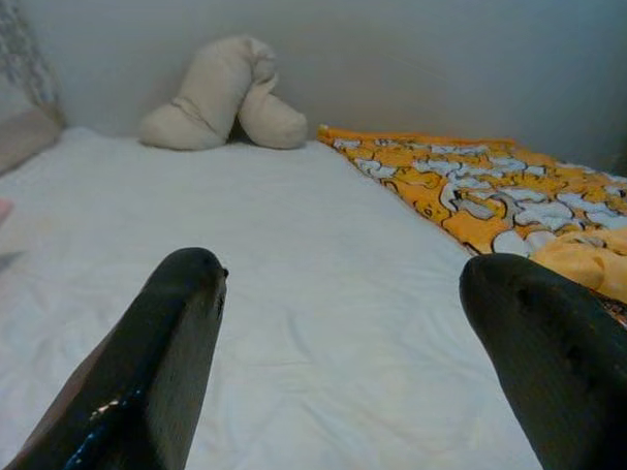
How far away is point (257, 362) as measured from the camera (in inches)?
15.68

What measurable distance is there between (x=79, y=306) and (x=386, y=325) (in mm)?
336

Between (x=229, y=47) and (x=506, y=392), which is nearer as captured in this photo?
(x=506, y=392)

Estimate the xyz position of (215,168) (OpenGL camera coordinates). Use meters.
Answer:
(-0.224, 0.150, -0.960)

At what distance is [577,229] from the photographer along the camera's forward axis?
0.751 meters

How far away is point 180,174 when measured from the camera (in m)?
0.906

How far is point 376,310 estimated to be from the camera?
496 mm

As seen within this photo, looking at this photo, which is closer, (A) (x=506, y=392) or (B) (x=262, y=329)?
(A) (x=506, y=392)

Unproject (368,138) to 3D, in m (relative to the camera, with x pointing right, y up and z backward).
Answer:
(0.173, 0.304, -1.338)

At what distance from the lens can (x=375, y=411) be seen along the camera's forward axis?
0.358 m

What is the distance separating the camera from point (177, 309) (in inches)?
2.88

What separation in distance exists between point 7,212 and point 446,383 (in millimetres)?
517

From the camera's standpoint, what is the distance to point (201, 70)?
112.8cm

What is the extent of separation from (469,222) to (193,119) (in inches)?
29.79

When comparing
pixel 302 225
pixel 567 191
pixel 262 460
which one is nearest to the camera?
pixel 262 460

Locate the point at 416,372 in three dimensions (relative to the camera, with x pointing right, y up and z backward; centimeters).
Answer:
(9.9, -13.2, -40.5)

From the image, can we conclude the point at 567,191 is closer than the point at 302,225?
No

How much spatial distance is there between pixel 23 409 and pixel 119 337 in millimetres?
352

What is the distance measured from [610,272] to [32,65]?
130.6 cm

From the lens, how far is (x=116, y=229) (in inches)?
25.11

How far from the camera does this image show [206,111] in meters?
1.125

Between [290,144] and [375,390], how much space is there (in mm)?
913

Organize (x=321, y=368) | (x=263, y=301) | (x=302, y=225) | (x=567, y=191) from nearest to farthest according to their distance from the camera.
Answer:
(x=321, y=368), (x=263, y=301), (x=302, y=225), (x=567, y=191)
